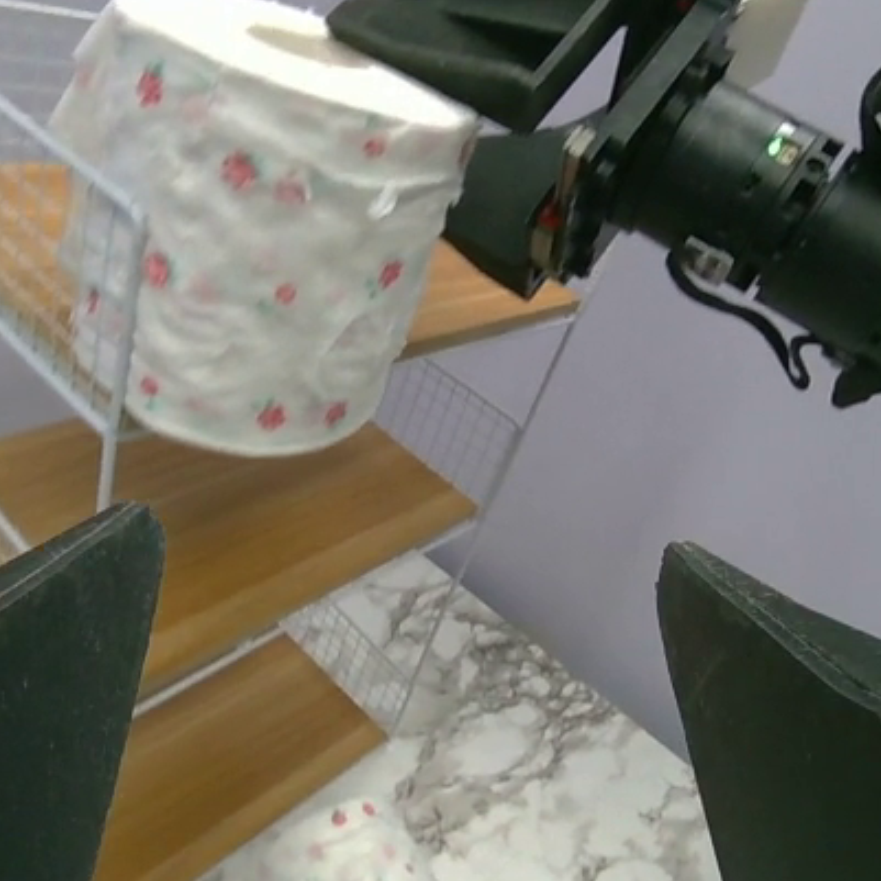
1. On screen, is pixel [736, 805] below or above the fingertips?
Below
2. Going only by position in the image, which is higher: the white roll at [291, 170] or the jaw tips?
The white roll at [291, 170]
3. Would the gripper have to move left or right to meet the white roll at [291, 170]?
Left
